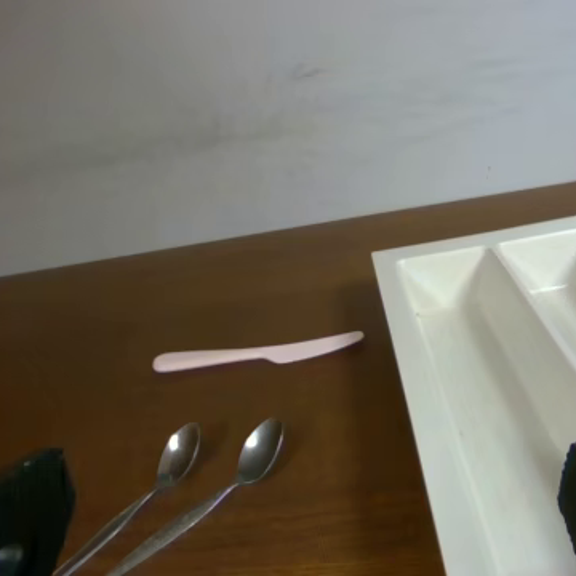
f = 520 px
to line up with the pale plastic knife at pixel 175,360, should the gripper go left or right? -> left
If the gripper wants to steer clear of the spoon at pixel 184,440, which way should it move laterally? -> right
Picture the gripper moving 60 cm forward the way it points: would its fingertips end up past the pale plastic knife at pixel 175,360? Answer yes or no. -> Yes.
Determine whether a 11 cm forward translation of the gripper moves the fingertips beyond the point level with the spoon at pixel 184,440. Answer yes or no. -> No.
